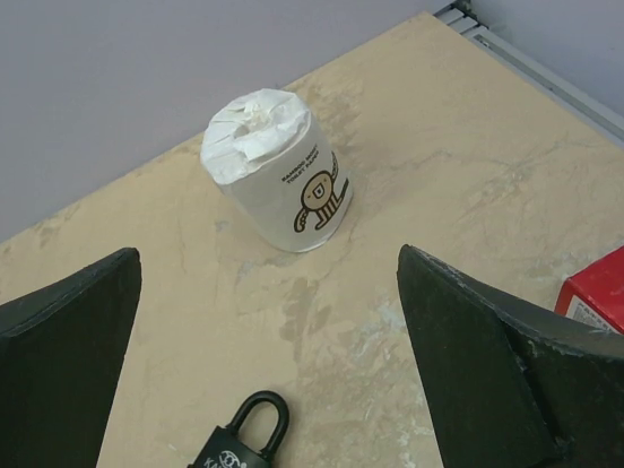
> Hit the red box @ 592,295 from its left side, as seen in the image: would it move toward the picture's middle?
no
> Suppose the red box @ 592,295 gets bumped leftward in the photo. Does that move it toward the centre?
yes
